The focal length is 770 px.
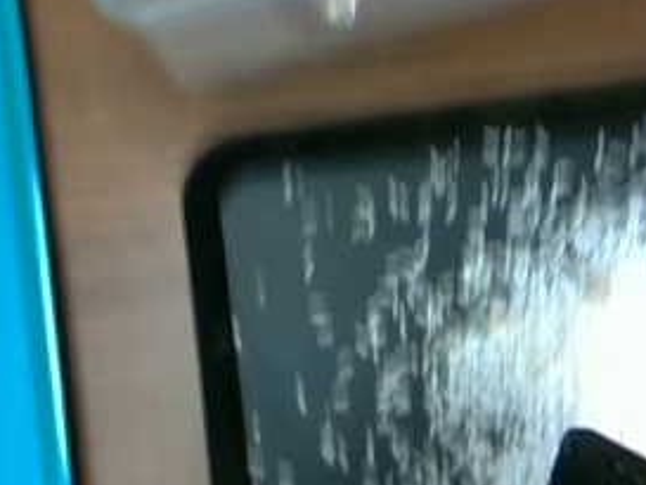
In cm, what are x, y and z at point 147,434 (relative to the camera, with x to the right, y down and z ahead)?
(-7.0, 7.6, 30.4)

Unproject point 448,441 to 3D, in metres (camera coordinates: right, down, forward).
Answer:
(0.045, 0.073, 0.305)

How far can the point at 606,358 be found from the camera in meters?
0.310

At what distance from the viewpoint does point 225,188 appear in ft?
1.033

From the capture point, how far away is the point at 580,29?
1.093ft

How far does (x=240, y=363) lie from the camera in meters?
0.305

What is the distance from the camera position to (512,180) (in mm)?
320

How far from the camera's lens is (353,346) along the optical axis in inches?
12.15

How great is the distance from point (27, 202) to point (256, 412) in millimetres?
129

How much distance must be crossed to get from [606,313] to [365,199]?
9.8 cm

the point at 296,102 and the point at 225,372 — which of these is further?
the point at 296,102

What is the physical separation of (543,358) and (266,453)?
0.359 feet

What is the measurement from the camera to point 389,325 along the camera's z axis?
1.018 feet

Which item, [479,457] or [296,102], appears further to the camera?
[296,102]

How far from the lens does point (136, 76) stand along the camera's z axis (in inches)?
12.85

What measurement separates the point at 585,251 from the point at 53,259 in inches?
8.33

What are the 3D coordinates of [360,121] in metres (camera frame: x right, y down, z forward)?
(0.015, -0.050, 0.325)

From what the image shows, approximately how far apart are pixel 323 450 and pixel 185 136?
5.45 inches

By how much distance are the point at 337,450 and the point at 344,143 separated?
12.1 centimetres

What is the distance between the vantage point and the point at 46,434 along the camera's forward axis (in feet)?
0.984
